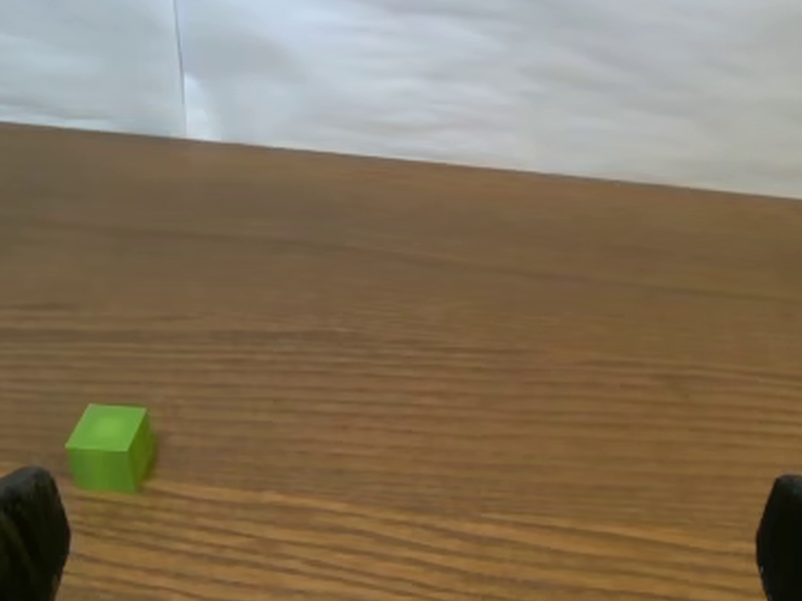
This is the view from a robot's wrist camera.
From the end effector fingertips to the green cube @ [111, 445] it is 23.6 cm.
